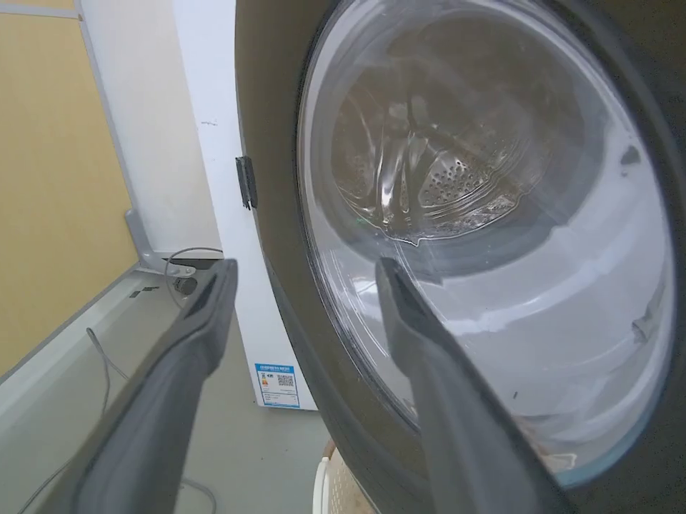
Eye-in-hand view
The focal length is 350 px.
- What's the spatial distance between the spot at pixel [37, 231] and the spot at pixel [231, 445]?
[A] 64 cm
[B] 22 cm
[C] 13 cm
[D] 38 cm
- A
- camera distance: the spot at pixel [30, 93] less than the spot at pixel [65, 341]?
[A] No
[B] Yes
- B
- Say the depth of the spot at pixel [37, 231].
[A] 72 cm
[B] 136 cm
- A
- What's the as-the-crow-flies distance from the spot at pixel [225, 405] to the spot at pixel [65, 341]?
[A] 27 cm
[B] 48 cm
[C] 85 cm
[D] 15 cm
- B
- What's the as-the-crow-flies distance from the spot at pixel [30, 93] to the spot at pixel [16, 255]?
[A] 35 cm
[B] 17 cm
[C] 8 cm
[D] 4 cm
- A
- What is the depth value of the spot at pixel [131, 351]?
[A] 318 cm
[B] 626 cm
[C] 82 cm
[D] 162 cm
- C
- Need depth of the spot at pixel [225, 405] from the camera.
[A] 45 cm
[B] 68 cm
- B
